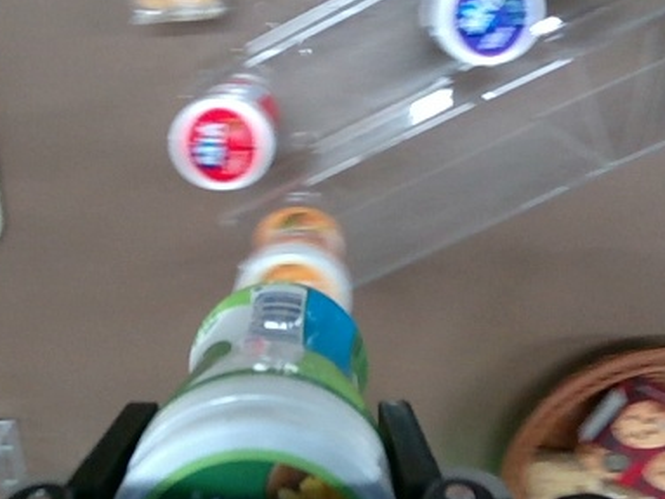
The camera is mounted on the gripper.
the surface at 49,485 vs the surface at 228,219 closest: The surface at 49,485
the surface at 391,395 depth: 64 centimetres
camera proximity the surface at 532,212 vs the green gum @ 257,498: The green gum @ 257,498
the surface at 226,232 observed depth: 58 centimetres
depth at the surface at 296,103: 54 centimetres
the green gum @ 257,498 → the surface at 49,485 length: 3 centimetres
